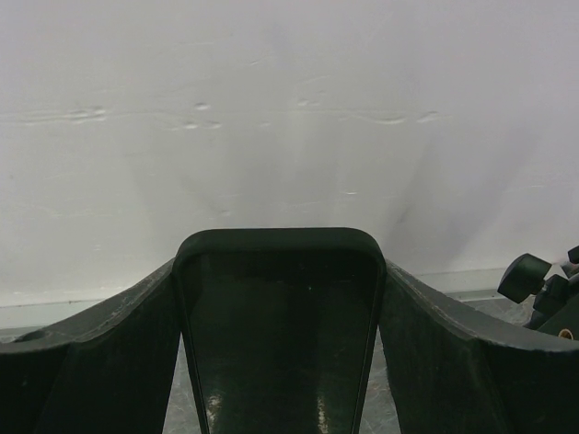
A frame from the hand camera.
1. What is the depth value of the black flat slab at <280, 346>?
5.6 inches
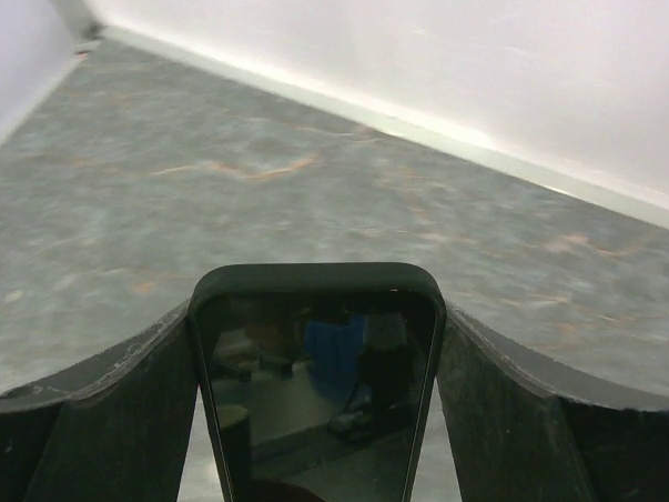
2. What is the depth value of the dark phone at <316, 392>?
5.7 inches
